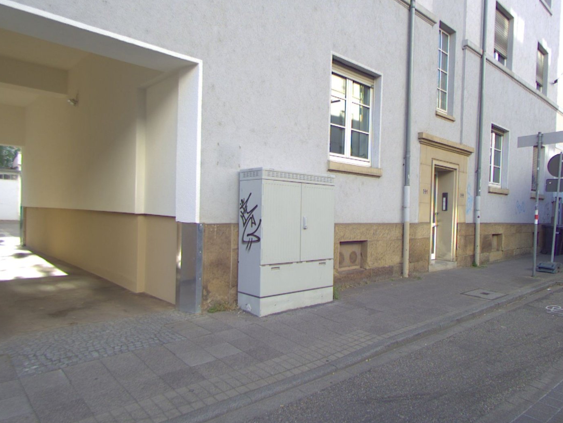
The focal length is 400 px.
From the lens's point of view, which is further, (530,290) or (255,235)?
(530,290)

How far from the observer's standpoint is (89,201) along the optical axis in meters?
7.98

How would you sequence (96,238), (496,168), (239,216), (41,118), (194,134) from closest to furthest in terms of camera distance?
(194,134) < (239,216) < (96,238) < (41,118) < (496,168)

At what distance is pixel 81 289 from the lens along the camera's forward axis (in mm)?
6417

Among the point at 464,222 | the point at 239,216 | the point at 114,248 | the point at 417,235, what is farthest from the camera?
the point at 464,222

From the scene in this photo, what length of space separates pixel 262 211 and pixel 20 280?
4.73 m

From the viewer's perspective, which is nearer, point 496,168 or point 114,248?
point 114,248

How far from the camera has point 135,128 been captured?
628 centimetres

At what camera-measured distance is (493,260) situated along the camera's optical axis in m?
11.3

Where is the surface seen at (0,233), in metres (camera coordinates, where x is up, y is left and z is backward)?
(-0.84, 11.19, -16.47)

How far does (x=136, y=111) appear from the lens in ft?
20.6

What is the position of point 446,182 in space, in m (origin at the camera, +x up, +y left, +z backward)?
(0.71, -4.16, -10.01)

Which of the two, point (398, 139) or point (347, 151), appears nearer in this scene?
point (347, 151)

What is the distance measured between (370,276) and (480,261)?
4.69 m

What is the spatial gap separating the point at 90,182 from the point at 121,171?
1.64m

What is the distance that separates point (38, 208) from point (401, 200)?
1000cm

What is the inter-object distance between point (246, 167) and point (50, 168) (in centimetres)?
716

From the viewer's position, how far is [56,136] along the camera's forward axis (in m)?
9.87

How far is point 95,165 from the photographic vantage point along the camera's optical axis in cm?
772

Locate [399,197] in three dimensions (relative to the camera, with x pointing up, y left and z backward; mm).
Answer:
(277, -2419, -8158)

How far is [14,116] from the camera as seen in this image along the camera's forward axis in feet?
41.2

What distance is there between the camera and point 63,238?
968 centimetres

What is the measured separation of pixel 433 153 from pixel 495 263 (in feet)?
12.7
